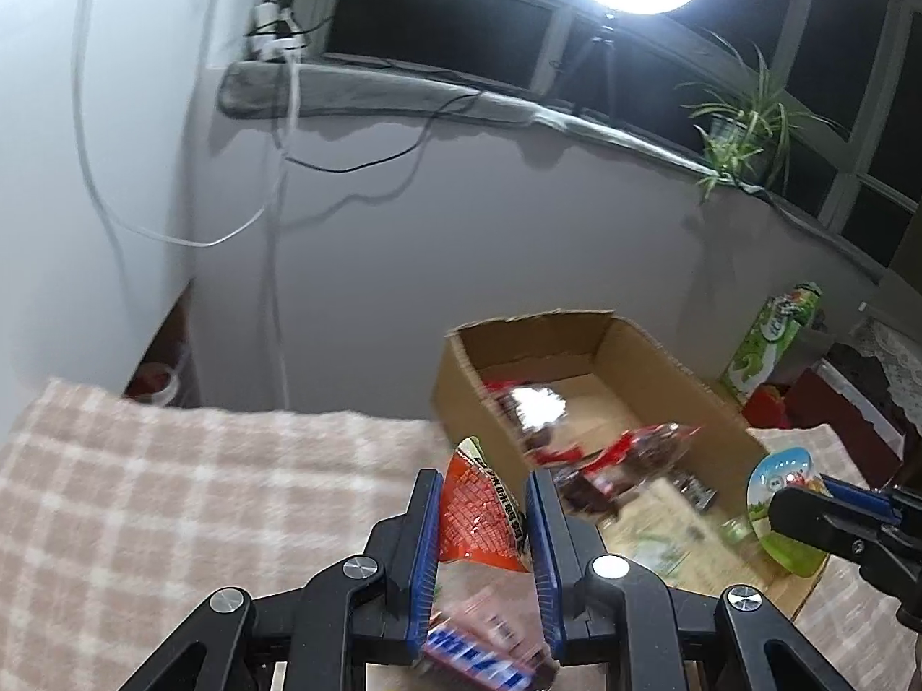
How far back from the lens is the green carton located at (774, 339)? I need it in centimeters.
83.4 centimeters
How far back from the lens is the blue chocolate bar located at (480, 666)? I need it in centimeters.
16.3 centimeters
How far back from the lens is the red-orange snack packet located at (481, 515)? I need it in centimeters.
10.6 centimeters
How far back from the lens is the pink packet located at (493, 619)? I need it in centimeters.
20.0 centimeters
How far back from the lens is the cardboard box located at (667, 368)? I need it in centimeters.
33.4 centimeters
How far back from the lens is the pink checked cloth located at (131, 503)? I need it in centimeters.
18.2 centimeters
